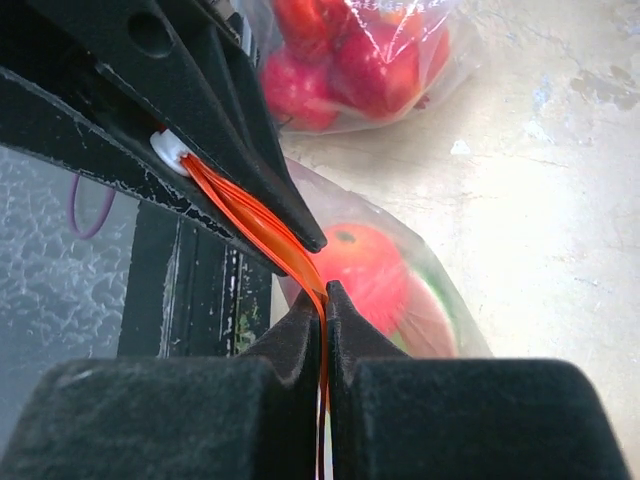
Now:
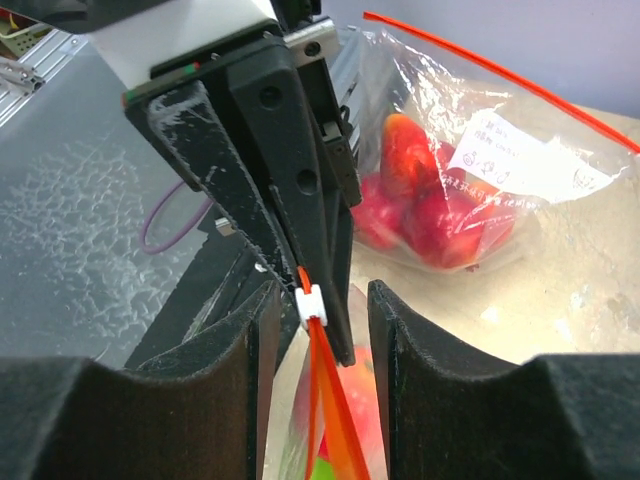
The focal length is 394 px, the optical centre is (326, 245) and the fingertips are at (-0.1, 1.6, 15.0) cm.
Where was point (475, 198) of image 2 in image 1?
[394, 14]
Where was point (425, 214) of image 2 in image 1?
[350, 61]
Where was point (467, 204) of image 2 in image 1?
[389, 27]
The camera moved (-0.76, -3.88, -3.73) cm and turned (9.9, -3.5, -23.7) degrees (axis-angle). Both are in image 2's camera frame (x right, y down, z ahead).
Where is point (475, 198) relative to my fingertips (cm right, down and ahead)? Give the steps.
Same point in image 1: (394, 14)
Lens distortion: small
Corrected for the turn = (394, 14) rotated by (-9.9, 3.5, 23.7) degrees = (482, 140)
Disparity in y = 140 - 198 = -58 px
Pixels from centre = 140 - 245 = -105 px
Depth = (focal length · move down - pixels from centre · move ahead) / disparity = (394 · (-3.88) - (-105) · (-3.73)) / (-58) = (-1528.72 - 391.65) / (-58) = -1920.37 / (-58) = 33.1 cm
Right of the camera = (x - centre x) · depth / focal length = (475 - 326) · 33.1 / 394 = 12.5 cm
Down from the camera = (y - centre y) · depth / focal length = (198 - 245) · 33.1 / 394 = -3.9 cm
From the fingertips = (right, down, depth) - fingertips = (12.5, -3.9, 33.1) - (-0.1, 1.6, 15.0) = (12.6, -5.5, 18.1) cm
Would closing now pinch that exact spot? no
